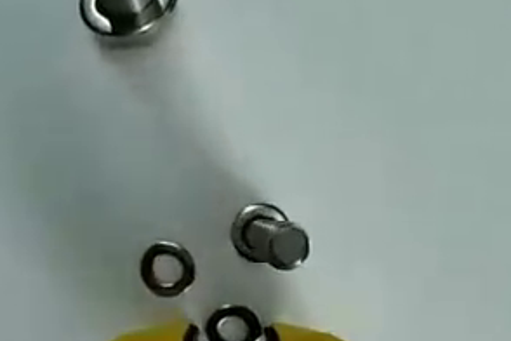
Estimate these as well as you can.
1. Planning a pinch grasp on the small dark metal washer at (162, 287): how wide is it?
0.8 in
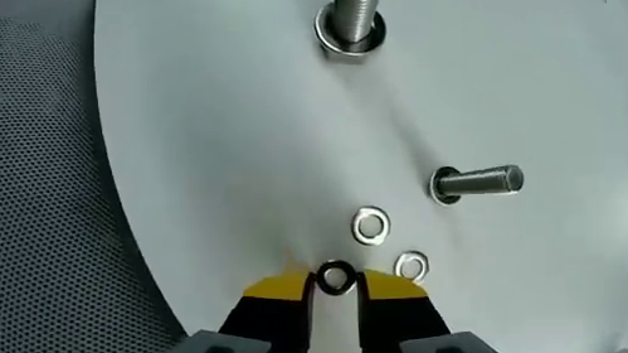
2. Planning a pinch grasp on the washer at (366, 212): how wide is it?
0.7 in
